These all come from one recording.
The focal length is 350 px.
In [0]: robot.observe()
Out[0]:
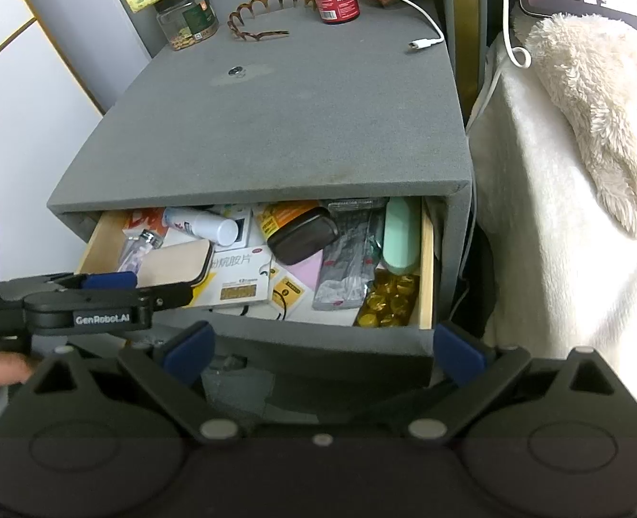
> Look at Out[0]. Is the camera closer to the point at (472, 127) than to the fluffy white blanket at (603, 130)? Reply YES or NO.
NO.
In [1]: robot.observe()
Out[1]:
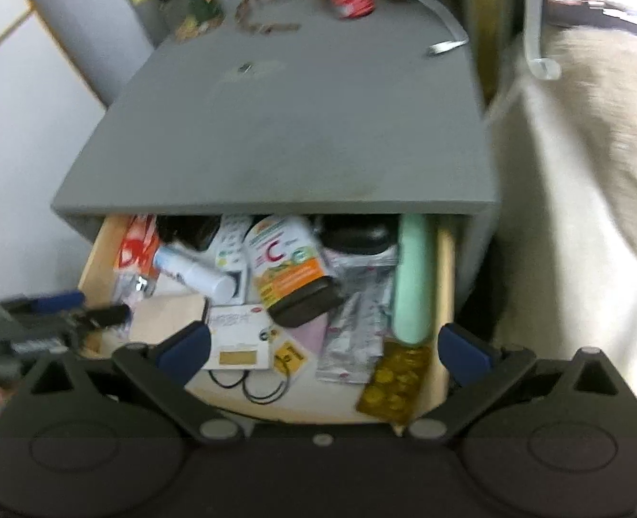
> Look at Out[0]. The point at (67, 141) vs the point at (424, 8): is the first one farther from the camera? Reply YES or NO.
YES.
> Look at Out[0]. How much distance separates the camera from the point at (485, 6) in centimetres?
26.6 cm.
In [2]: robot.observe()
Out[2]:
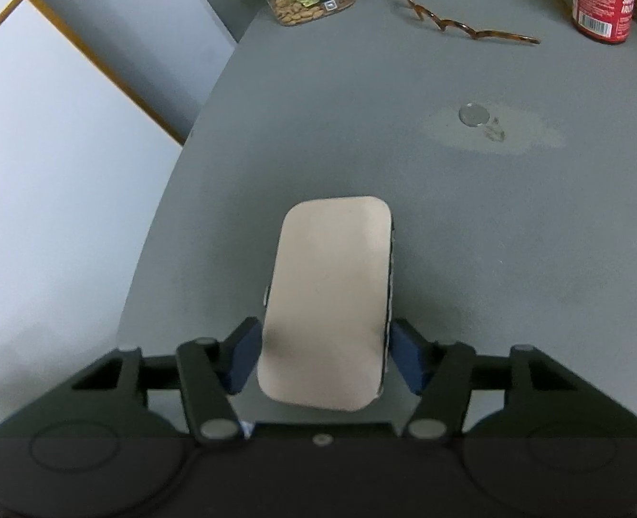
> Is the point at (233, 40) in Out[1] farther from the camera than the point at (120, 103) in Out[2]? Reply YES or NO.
YES.
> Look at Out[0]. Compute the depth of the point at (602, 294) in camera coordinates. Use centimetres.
17.1 cm.
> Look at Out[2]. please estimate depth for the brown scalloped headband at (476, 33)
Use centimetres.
21.0 cm.
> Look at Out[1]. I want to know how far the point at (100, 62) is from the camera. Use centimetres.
56.0 cm.
